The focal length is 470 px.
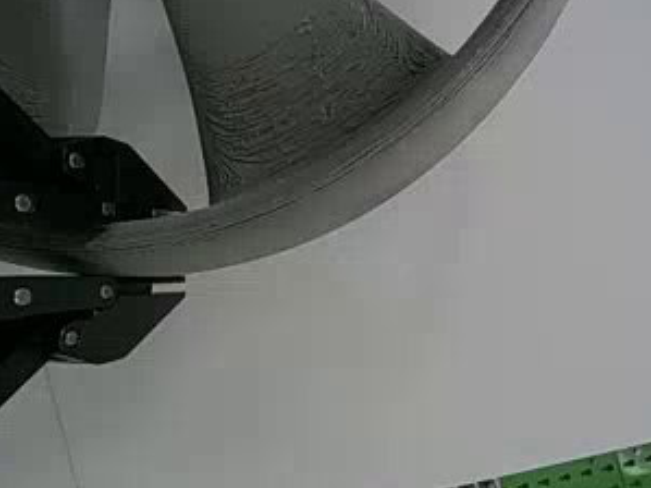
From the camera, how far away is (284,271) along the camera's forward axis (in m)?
0.275

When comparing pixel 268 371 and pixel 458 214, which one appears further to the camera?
pixel 268 371

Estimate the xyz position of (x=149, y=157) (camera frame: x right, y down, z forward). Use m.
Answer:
(-0.104, -0.051, 0.293)

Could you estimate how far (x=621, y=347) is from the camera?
9.17 inches

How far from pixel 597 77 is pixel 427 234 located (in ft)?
0.404

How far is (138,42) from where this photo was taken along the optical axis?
0.295 m

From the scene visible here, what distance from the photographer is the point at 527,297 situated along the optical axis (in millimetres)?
244

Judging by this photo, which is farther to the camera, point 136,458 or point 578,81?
point 136,458

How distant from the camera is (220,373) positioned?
283 mm

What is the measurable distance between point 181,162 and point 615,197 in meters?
0.244

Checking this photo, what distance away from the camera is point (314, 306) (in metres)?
0.270

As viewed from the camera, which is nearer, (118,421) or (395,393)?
(395,393)

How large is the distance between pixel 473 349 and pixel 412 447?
0.065m

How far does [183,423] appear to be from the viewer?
0.288 metres

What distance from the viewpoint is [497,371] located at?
0.247 metres

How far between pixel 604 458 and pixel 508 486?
233 millimetres

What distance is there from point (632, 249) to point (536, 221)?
0.170 feet

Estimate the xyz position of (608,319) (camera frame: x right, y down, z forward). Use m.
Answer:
(0.151, 0.040, 0.235)

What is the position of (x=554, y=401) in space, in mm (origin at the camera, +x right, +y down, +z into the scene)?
(123, 85, 240)

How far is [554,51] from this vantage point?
0.242 metres

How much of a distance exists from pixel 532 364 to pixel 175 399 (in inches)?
8.18
